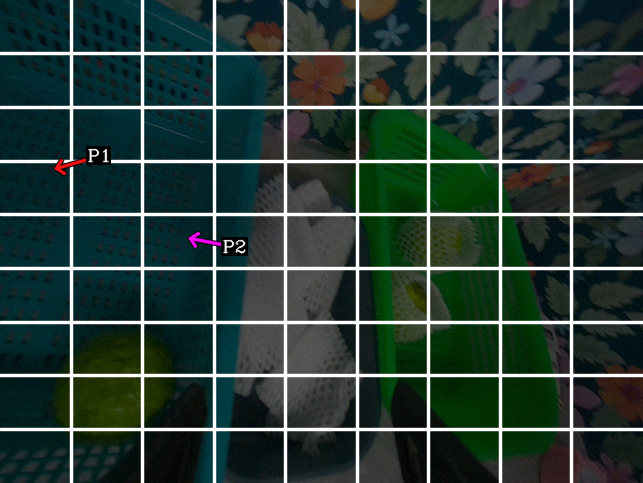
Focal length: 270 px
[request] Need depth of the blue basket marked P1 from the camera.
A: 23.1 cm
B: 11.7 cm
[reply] A
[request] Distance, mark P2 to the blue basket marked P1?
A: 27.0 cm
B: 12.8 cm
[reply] B
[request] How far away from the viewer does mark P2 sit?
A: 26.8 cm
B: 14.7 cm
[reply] A
